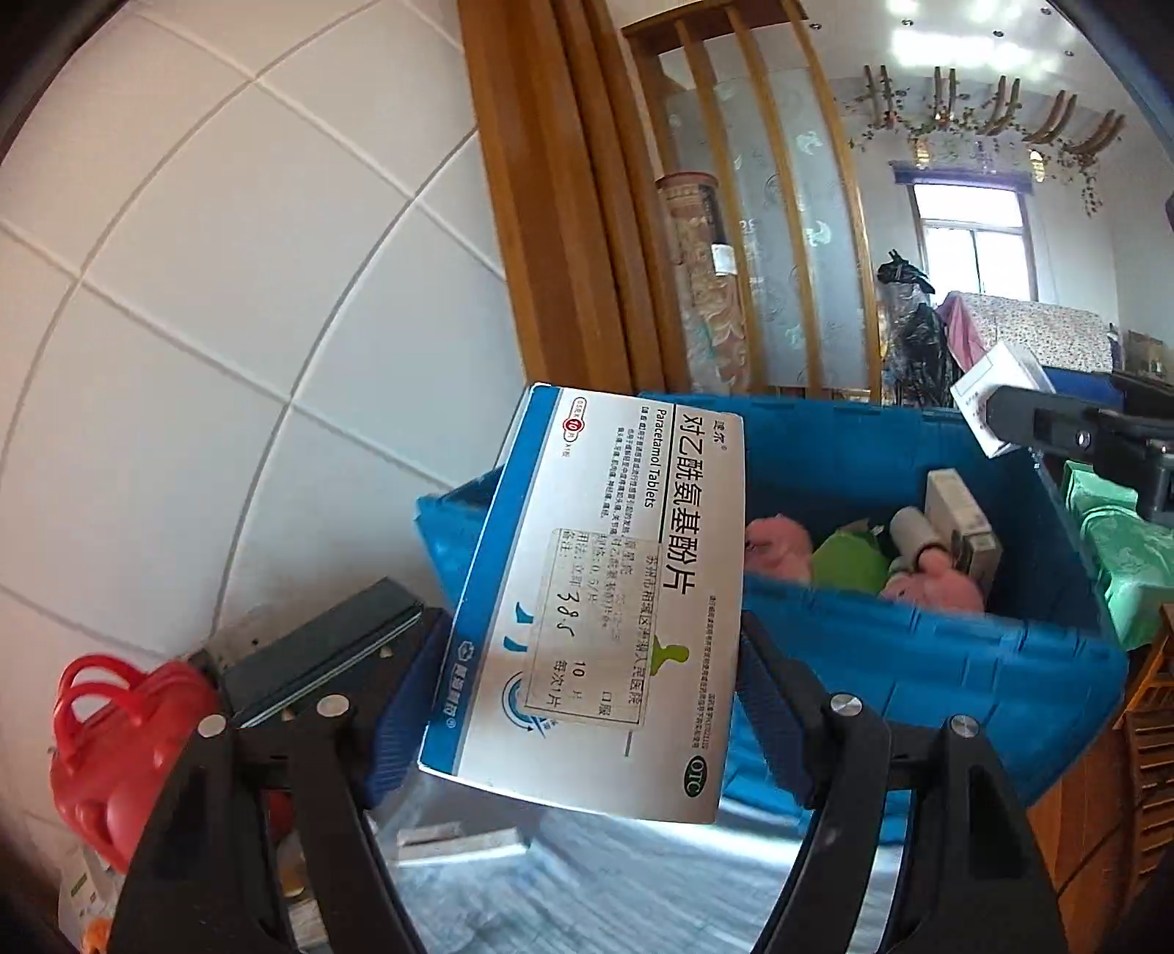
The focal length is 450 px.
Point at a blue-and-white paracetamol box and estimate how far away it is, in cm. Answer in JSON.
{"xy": [585, 690], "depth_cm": 9.7}
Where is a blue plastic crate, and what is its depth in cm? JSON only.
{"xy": [902, 650], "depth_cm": 16.3}
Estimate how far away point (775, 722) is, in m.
0.079
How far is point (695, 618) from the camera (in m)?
0.106
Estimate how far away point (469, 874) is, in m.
0.322
